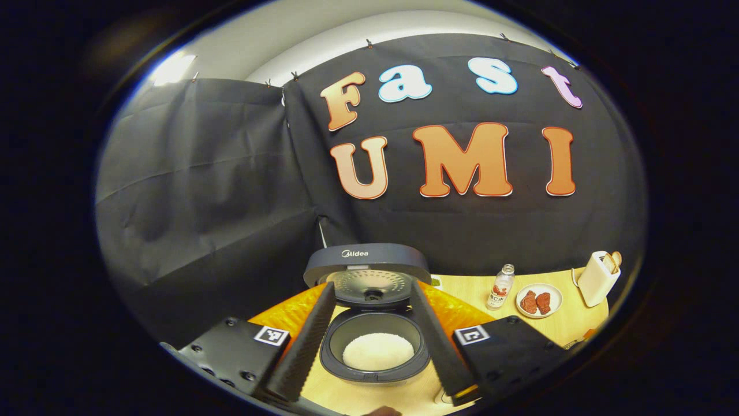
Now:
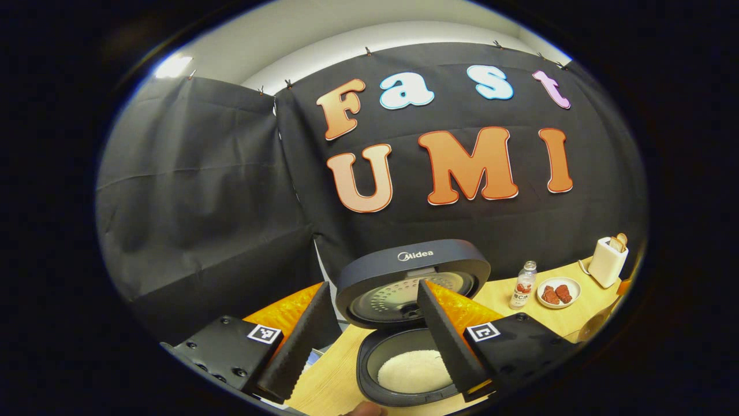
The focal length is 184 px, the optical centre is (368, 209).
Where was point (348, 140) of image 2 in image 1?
[349, 131]
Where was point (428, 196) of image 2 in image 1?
[420, 188]
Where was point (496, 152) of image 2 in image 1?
[491, 148]
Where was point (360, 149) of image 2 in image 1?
[359, 140]
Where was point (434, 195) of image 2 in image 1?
[426, 187]
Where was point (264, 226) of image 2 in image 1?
[272, 210]
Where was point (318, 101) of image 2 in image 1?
[322, 94]
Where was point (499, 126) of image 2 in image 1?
[498, 122]
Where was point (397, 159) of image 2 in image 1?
[393, 151]
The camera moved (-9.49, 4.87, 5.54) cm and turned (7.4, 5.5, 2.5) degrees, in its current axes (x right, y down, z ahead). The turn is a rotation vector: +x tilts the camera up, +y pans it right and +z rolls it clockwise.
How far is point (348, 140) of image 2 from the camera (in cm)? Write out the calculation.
In image 1: (349, 131)
Lens distortion: too large to triangulate
Estimated depth ≈ 80.4 cm
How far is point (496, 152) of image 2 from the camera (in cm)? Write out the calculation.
In image 1: (491, 148)
Lens distortion: too large to triangulate
Estimated depth ≈ 53.0 cm
